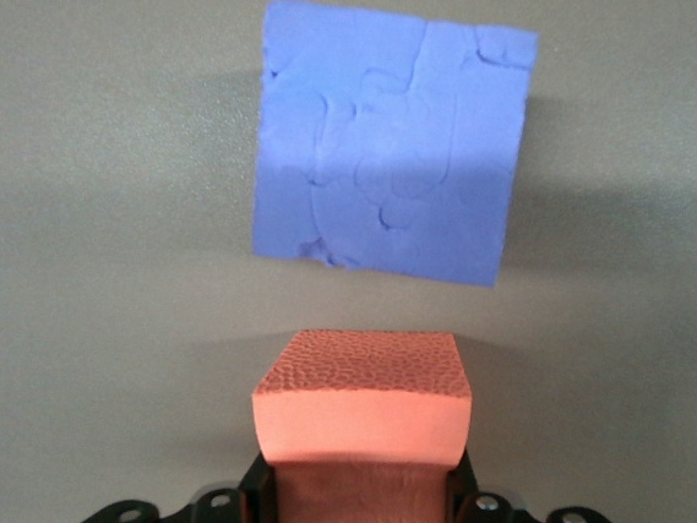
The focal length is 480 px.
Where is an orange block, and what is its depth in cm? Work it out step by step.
Pixel: (363, 413)
Opposite edges: (265, 457), (457, 460)
Size in the image = √((457 - 265)² + (460 - 457)²) = 192 px
Real size ≈ 5.5 cm
Distance from the camera = focal length × real size / size in the image = 480 × 5.5 / 192 = 13.8 cm
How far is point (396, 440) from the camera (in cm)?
13.5
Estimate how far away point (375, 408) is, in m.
0.132
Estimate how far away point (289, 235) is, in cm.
11.4
